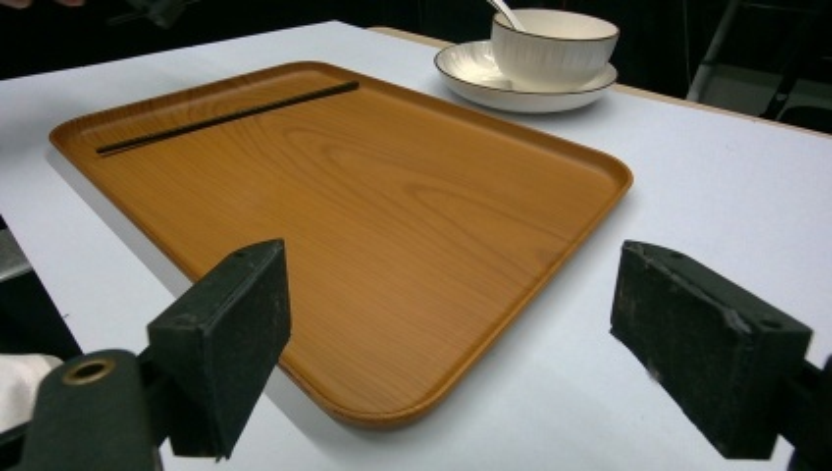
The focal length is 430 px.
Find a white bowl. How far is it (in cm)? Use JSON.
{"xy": [550, 55], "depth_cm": 36.8}
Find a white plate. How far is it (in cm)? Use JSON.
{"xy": [475, 61], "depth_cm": 46.3}
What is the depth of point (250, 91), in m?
0.430
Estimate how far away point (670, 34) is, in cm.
143.6
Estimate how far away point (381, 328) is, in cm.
19.6
